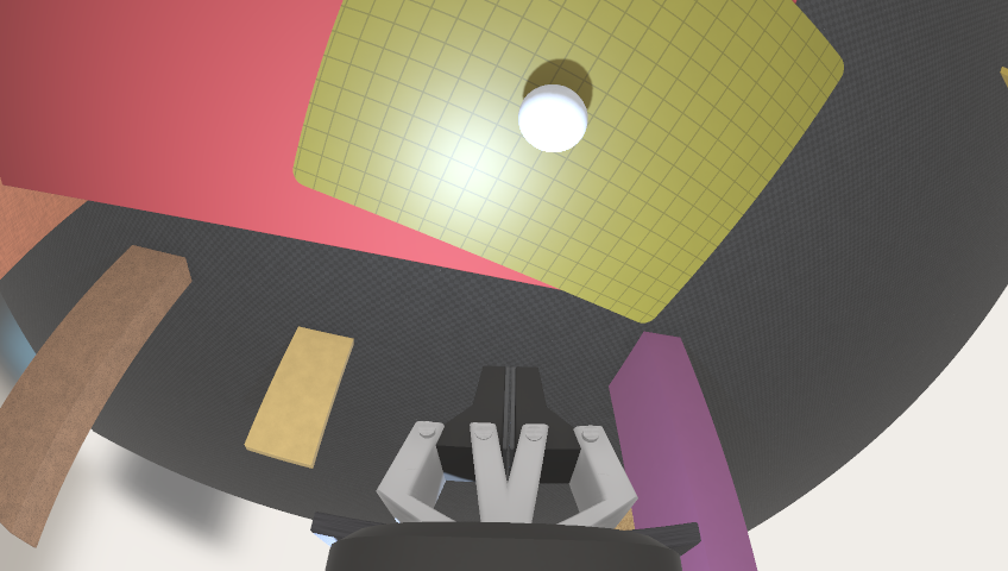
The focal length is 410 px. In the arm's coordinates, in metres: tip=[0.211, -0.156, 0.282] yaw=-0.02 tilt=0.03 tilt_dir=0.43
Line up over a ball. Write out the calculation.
Ball: pixel (553, 118)
Where the gripper would land: (507, 134)
Gap right in the picture ≈ 0.033 m
Gap up in the picture ≈ 0.030 m
Picture right, in the arm's axes = (cos(yaw), sin(yaw)) = (cos(-0.02), sin(-0.02)) = (1.000, -0.020)
Picture up, in the arm's axes = (-sin(yaw), cos(yaw)) = (0.020, 1.000)
Move = gap right * picture right + gap up * picture up = 0.033 * (1.000, -0.020) + 0.030 * (0.020, 1.000) = (0.034, 0.029) m
Target = tip + move = (0.211, -0.156) + (0.034, 0.029) = (0.245, -0.127) m
Length of the move = sqrt(0.034^2 + 0.029^2) = 0.045 m
Lined up before the move (within 0.02 m)? 0.045 >= 0.02, so no
